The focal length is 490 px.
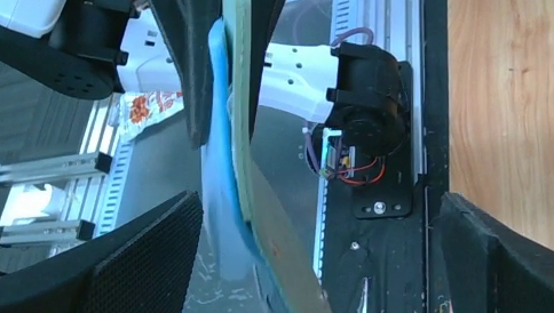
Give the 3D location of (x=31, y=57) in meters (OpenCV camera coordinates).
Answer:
(-0.197, -0.081, 0.423)

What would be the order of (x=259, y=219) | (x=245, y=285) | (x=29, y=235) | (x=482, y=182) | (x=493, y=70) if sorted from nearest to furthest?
1. (x=259, y=219)
2. (x=482, y=182)
3. (x=493, y=70)
4. (x=245, y=285)
5. (x=29, y=235)

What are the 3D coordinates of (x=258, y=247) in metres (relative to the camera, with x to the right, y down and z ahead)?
(-0.004, 0.023, 0.127)

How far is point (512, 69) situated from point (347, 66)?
0.209 metres

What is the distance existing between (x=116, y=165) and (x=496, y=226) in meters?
0.768

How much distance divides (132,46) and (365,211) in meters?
0.298

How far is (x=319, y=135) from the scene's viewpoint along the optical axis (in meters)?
0.631

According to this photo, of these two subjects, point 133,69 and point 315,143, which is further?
point 315,143

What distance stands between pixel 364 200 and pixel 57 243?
499mm

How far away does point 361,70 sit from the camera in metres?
0.462

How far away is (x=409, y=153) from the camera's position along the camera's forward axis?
55.1cm

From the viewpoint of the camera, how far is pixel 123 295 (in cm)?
10.1

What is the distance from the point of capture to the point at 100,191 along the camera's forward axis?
80.9 cm

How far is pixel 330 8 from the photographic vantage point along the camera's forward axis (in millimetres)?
706

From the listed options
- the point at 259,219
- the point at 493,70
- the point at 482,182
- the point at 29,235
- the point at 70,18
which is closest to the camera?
the point at 259,219

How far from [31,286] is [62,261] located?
1.4 cm

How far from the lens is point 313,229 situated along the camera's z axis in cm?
58.7

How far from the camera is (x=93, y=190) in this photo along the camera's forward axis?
819mm

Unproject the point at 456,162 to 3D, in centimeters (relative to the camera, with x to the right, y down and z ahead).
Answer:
(19.9, 0.7, 52.5)

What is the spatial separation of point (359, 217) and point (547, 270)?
0.480 m

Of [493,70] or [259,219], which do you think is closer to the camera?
[259,219]

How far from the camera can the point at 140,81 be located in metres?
0.455
